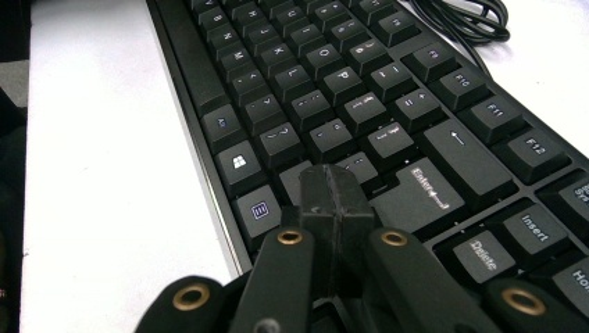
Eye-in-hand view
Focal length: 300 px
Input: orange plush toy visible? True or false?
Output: False
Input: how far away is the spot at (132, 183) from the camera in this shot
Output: Around 15 centimetres
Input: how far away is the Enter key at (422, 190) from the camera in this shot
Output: Around 11 centimetres
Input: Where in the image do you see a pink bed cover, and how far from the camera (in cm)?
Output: Not in view
